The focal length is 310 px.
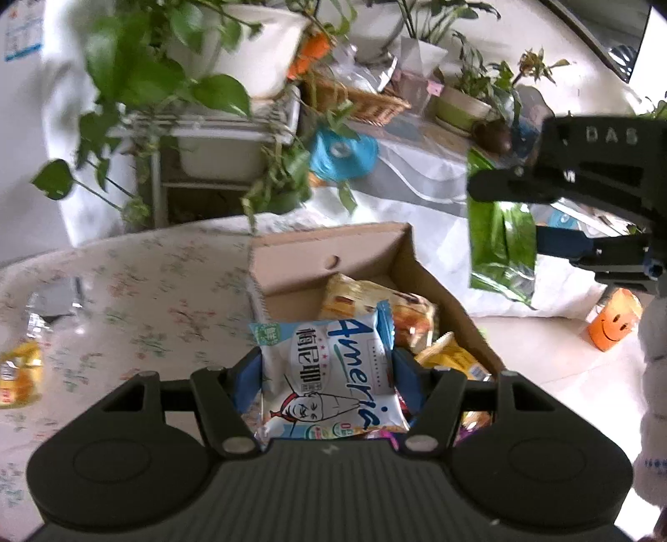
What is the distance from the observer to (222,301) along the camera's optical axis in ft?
1.074

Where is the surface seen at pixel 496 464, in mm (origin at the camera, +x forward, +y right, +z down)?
(48, 34, 37)

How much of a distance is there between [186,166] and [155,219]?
5.04 inches

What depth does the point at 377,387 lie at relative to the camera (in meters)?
0.124

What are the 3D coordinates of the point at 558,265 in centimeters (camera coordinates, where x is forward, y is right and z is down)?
(70.1, 64.1, -4.0)

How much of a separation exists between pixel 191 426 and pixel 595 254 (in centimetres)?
31.0

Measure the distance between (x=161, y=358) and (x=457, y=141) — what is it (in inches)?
26.44

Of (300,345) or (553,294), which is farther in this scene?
(553,294)

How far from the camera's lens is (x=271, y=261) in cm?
29.3

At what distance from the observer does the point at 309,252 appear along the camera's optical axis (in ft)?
1.014

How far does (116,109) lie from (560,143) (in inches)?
15.64

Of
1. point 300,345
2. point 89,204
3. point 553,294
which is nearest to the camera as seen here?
point 300,345

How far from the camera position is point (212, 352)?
0.278m

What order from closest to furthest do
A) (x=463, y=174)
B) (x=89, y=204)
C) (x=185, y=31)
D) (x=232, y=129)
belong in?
(x=185, y=31)
(x=232, y=129)
(x=89, y=204)
(x=463, y=174)

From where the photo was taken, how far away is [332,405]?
121 millimetres

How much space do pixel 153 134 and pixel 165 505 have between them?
35.2cm

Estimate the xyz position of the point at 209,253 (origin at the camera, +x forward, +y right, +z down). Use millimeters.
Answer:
(380, -156, -35)

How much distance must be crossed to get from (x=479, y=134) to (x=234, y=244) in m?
0.617

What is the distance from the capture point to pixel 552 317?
0.940m

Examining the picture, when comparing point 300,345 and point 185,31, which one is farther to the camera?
point 185,31

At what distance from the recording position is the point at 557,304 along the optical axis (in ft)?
2.769

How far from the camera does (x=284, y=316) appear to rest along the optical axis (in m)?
0.315
